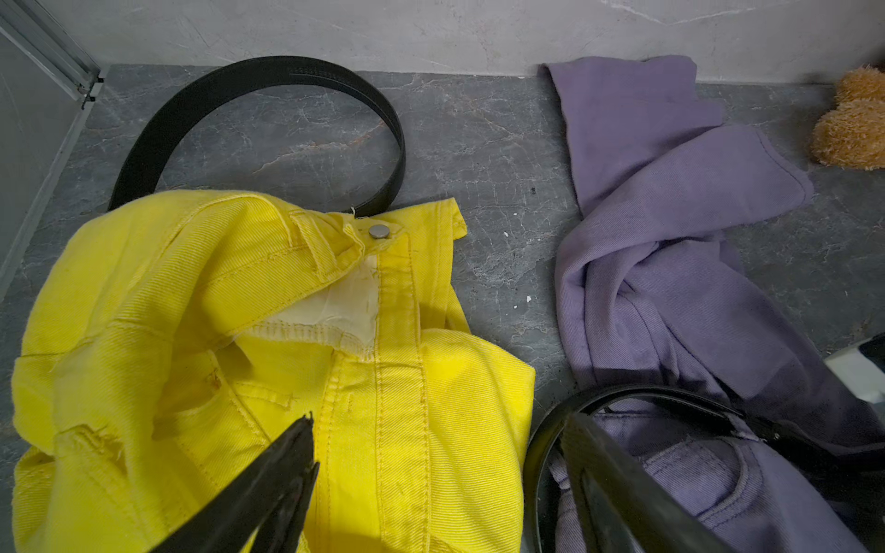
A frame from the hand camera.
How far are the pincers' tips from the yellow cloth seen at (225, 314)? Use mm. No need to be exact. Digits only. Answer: 158
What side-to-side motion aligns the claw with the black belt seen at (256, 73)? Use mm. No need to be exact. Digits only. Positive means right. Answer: -222
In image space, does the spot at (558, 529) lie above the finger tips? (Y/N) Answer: N
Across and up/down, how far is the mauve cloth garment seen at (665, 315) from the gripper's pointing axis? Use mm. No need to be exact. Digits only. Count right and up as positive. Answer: 210, -84
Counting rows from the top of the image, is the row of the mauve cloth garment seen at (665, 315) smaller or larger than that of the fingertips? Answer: smaller
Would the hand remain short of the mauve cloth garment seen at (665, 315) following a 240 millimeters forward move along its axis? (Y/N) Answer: N
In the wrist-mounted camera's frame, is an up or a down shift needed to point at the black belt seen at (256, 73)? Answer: up
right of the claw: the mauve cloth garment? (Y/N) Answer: Y
